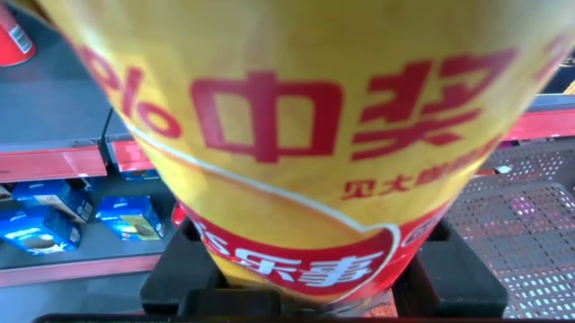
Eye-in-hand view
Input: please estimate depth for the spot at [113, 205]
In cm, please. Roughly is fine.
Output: Looks like 63 cm.
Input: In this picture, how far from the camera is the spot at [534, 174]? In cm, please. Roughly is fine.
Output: The camera is 55 cm from the spot at [534, 174].
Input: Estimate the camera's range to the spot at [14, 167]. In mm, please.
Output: Its depth is about 369 mm.
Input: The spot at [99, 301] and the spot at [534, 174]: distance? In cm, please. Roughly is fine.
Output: Estimated: 98 cm.
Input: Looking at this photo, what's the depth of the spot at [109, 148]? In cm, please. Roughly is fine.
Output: The spot at [109, 148] sits about 37 cm away.
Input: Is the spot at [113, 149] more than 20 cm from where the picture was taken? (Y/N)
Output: Y
